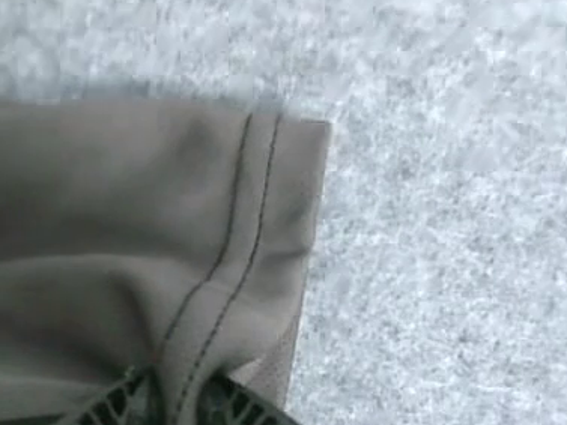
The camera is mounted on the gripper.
**What depth would a depth sensor at the camera report for point (318, 410)?**
15.4 cm.

**Tell which is farther away: point (24, 247) or point (456, 111).**
Point (456, 111).

**point (500, 57) vs point (251, 212), which is further away**
Point (500, 57).

**Depth reading at point (519, 332)?**
16.3 cm.

**What's the z-distance of point (417, 95) from the camera?**
17.4 cm.

**What is the distance between point (456, 111) and point (318, 410), measured point to point?**
8.0 cm.

